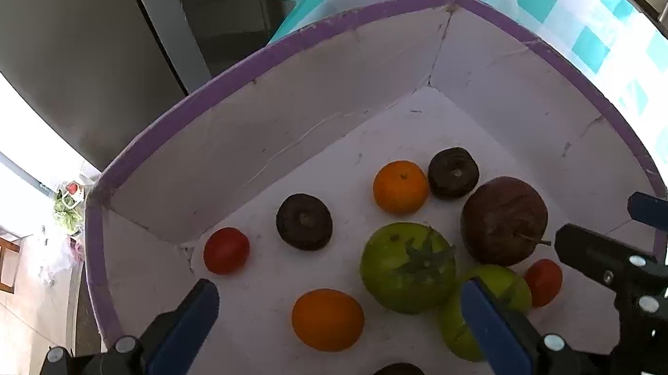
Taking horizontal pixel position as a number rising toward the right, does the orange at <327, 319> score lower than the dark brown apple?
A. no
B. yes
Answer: B
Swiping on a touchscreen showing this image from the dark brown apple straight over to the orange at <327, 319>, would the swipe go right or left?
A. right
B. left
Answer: B
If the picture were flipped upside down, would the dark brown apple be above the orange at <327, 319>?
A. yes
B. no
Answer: B
